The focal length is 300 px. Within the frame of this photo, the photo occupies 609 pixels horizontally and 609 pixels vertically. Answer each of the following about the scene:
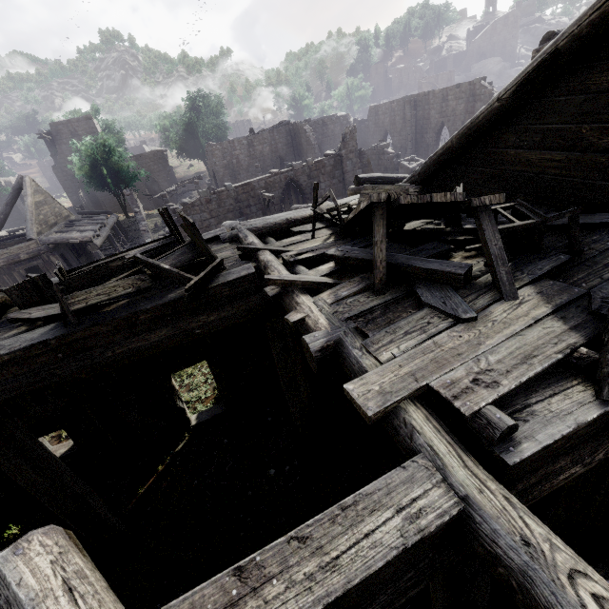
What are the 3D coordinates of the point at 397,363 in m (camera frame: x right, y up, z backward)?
(0.83, -0.53, -2.73)

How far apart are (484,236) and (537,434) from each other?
2.08m

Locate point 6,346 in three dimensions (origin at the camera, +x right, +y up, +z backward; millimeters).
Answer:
(-4125, -586, -4211)

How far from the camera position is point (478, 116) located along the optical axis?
5.42 metres

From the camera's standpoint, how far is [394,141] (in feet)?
117

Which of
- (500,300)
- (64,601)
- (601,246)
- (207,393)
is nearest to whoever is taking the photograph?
(64,601)

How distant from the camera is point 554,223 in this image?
13.7 feet

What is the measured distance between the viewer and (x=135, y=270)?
529cm

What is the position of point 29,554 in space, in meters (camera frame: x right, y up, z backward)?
(-1.55, -1.41, -1.71)

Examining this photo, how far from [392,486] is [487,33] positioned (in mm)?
113214

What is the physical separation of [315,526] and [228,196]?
18307 mm

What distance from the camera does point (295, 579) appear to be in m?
1.68

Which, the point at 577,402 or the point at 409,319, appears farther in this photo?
the point at 409,319

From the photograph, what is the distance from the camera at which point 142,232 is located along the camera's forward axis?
978 inches

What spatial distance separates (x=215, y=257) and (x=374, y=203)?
2958 millimetres

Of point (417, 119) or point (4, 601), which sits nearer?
point (4, 601)

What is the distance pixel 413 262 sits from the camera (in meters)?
3.76

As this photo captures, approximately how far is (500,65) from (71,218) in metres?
99.9

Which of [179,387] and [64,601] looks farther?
[179,387]

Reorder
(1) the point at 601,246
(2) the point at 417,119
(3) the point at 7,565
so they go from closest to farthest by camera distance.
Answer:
(3) the point at 7,565 → (1) the point at 601,246 → (2) the point at 417,119

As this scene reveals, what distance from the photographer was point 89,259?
21656 mm

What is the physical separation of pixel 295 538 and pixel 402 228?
15.4 ft

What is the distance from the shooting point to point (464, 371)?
2.50 meters
